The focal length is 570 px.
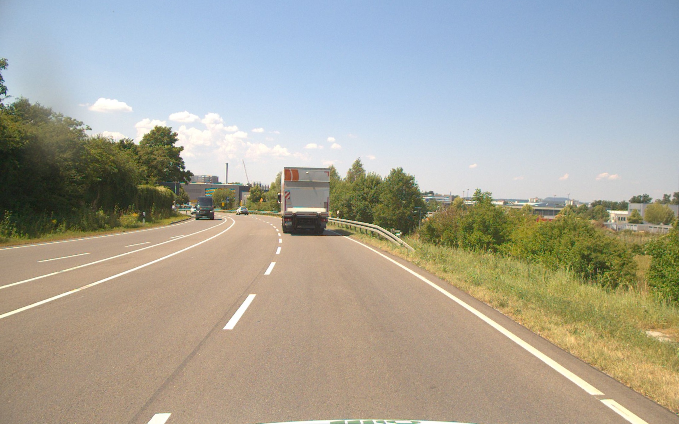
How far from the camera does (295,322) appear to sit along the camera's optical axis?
25.6 feet

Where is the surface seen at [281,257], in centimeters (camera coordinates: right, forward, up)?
(-204, 1832, -151)

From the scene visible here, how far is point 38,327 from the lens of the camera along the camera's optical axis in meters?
7.21

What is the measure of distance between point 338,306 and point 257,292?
2014mm

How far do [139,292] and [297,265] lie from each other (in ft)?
19.3

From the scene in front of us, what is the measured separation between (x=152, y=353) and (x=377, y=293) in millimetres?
5232

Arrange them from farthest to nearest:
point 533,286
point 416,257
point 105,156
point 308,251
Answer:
point 105,156
point 308,251
point 416,257
point 533,286

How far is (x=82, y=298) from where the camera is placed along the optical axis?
31.8 ft

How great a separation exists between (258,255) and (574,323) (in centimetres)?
1242

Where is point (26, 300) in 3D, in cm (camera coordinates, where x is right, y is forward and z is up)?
(-528, 946, -145)

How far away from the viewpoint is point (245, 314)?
330 inches

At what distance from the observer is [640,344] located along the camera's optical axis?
6656mm

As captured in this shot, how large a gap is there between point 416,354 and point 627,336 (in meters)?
2.78

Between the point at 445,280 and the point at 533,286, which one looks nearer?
the point at 533,286

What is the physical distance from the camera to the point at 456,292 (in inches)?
426

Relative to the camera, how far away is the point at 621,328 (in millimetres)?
7369

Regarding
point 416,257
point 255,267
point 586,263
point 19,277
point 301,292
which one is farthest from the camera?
point 586,263

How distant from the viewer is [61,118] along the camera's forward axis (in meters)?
37.2

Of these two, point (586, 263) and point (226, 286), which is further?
point (586, 263)

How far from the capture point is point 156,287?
11.1 meters

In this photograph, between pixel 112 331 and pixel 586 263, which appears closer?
pixel 112 331

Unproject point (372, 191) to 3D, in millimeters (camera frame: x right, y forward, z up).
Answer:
(3649, 76250, 2192)

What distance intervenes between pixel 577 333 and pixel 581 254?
23.2m
